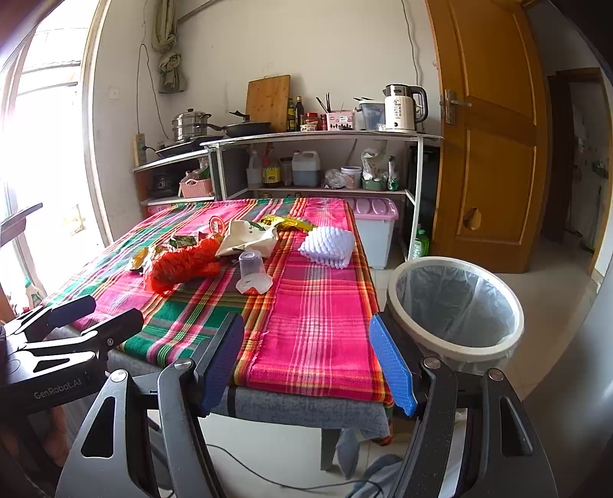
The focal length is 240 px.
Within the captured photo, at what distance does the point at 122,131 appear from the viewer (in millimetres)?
1008

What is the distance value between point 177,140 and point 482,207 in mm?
1829

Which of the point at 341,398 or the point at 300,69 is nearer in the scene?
the point at 341,398

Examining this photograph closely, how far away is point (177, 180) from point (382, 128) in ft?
4.19

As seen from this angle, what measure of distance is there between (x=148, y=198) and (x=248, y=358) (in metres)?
1.69

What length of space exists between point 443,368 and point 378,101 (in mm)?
1293

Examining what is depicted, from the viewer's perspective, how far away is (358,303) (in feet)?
0.83

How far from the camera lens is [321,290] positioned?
276mm

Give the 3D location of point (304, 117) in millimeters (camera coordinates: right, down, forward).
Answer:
(-2, -864, 1270)

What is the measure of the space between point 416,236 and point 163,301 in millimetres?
1166

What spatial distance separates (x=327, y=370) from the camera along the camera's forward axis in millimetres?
173

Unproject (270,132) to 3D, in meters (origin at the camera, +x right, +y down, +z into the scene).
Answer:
(-0.214, -0.769, 1.297)

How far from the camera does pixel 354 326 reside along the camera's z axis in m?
0.22

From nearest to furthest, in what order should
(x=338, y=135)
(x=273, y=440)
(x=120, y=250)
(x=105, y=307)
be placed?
1. (x=105, y=307)
2. (x=120, y=250)
3. (x=273, y=440)
4. (x=338, y=135)

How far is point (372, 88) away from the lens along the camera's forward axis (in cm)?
114.3

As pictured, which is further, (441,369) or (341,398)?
(341,398)

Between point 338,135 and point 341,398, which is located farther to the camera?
point 338,135

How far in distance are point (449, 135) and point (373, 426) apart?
47.07 inches

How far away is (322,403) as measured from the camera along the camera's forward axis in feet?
0.51

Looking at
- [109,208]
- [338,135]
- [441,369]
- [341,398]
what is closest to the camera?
[441,369]

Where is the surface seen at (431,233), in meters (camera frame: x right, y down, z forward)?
(0.688, -0.135, 1.150)

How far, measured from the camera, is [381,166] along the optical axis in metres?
1.22

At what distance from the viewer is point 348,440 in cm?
16.2
